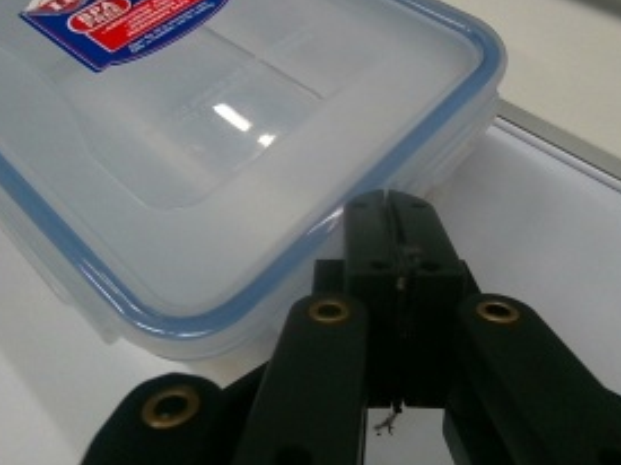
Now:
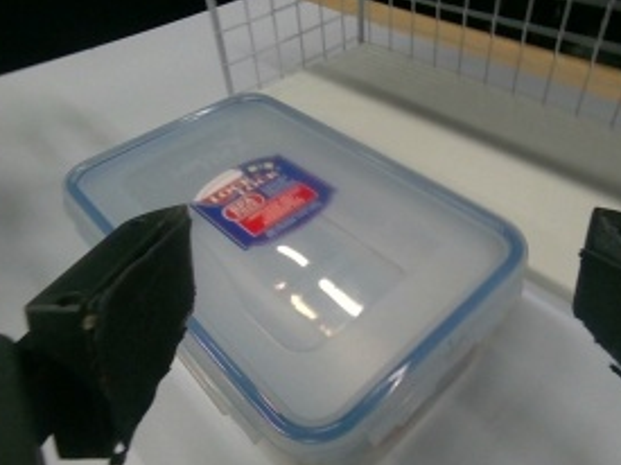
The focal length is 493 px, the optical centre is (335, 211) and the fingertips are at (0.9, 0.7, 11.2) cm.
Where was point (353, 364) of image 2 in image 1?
[251, 223]
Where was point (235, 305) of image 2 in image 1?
[79, 150]
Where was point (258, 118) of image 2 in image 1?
out of view
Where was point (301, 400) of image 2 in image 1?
[172, 279]
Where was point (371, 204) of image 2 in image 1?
[285, 3]
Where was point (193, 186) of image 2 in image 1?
out of view
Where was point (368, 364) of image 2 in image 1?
[273, 222]
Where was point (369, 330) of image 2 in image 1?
[277, 172]
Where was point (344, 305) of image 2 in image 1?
[244, 138]
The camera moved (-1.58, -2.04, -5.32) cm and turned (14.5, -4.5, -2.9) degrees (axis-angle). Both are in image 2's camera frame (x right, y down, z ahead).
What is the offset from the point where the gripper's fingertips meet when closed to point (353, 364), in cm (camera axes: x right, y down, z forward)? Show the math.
Same point in image 1: (251, 223)
Lens distortion: small
With the camera's turn undone = (251, 223) rotated by (-14.5, 4.5, 2.9) degrees = (284, 347)
Disparity in x = 284 − 353 = -69 px
Pixels from centre = 284 − 335 = -51 px
Depth = (focal length × move right − pixels from centre × move ahead) / disparity = (493 × (-1.58) − (-51) × (-5.32)) / (-69) = (-778.94 − 271.32) / (-69) = -1050.26 / (-69) = 15.2 cm
Right of the camera = (x − centre x) × depth / focal length = (353 − 335) × 15.2 / 493 = 0.6 cm
Down from the camera = (y − centre y) × depth / focal length = (364 − 211) × 15.2 / 493 = 4.7 cm
Offset = (right, down, depth) − fingertips = (0.6, 4.7, 15.2) − (0.9, 0.7, 11.2) = (-0.3, 4.0, 4.0) cm
Between the fingers? no
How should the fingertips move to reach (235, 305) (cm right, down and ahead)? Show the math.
Same point in image 1: (79, 150)
Lens distortion: small
With the camera's turn undone = (79, 150) rotated by (-14.5, 4.5, 2.9) degrees = (127, 264)
Disparity in x = 127 − 235 = -108 px
Pixels from centre = 127 − 335 = -208 px
Depth = (focal length × move right − pixels from centre × move ahead) / disparity = (493 × (-1.58) − (-208) × (-5.32)) / (-108) = (-778.94 − 1106.56) / (-108) = -1885.5 / (-108) = 17.5 cm
Right of the camera = (x − centre x) × depth / focal length = (235 − 335) × 17.5 / 493 = -3.5 cm
Down from the camera = (y − centre y) × depth / focal length = (305 − 211) × 17.5 / 493 = 3.3 cm
Offset = (right, down, depth) − fingertips = (-3.5, 3.3, 17.5) − (0.9, 0.7, 11.2) = (-4.4, 2.6, 6.3) cm
Between the fingers? no
